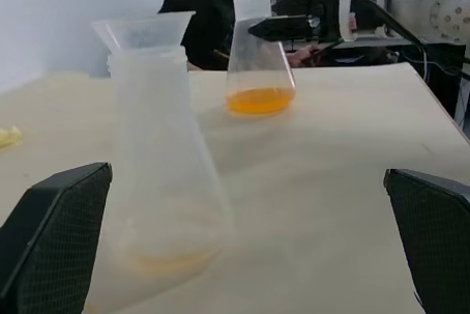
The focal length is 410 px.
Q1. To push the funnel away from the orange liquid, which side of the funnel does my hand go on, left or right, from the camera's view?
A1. right

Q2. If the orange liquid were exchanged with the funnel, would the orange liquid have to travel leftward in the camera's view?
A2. yes

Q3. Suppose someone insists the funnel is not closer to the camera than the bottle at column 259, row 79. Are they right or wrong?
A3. wrong

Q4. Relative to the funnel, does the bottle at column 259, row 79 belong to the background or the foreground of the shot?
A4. the background

